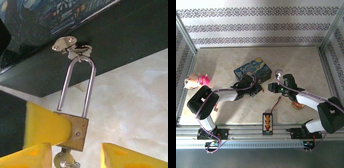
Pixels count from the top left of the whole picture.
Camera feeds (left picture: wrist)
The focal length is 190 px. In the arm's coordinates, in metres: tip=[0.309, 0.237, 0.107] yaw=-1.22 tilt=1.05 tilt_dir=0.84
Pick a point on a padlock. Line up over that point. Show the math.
Padlock: at (76, 132)
Where the gripper would land: (145, 157)
Gap right in the picture ≈ -0.030 m
Gap up in the picture ≈ 0.017 m
Picture right, in the arm's axes = (cos(yaw), sin(yaw)) = (cos(-1.22), sin(-1.22)) = (0.344, -0.939)
Picture up, in the arm's axes = (-sin(yaw), cos(yaw)) = (0.939, 0.344)
Move = gap right × picture right + gap up × picture up = -0.030 × (0.344, -0.939) + 0.017 × (0.939, 0.344) = (0.006, 0.034) m
New position = tip + move = (0.309, 0.237) + (0.006, 0.034) = (0.315, 0.271) m
Distance to move = √(0.006² + 0.034²) = 0.035 m
Lined up before the move (within 0.02 m)? 0.035 ≥ 0.02, so no
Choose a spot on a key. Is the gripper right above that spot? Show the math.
Key: at (63, 162)
Where the gripper would land: (145, 157)
Gap right in the picture ≈ -0.042 m
Gap up in the picture ≈ -0.004 m
Picture right, in the arm's axes = (cos(yaw), sin(yaw)) = (cos(-1.22), sin(-1.22)) = (0.344, -0.939)
Picture up, in the arm's axes = (-sin(yaw), cos(yaw)) = (0.939, 0.344)
Move = gap right × picture right + gap up × picture up = -0.042 × (0.344, -0.939) + (-0.004) × (0.939, 0.344) = (-0.018, 0.038) m
New position = tip + move = (0.309, 0.237) + (-0.018, 0.038) = (0.291, 0.275) m
Distance to move = √((-0.018)² + 0.038²) = 0.042 m
Lined up (within 0.02 m)? 0.042 ≥ 0.02, so no
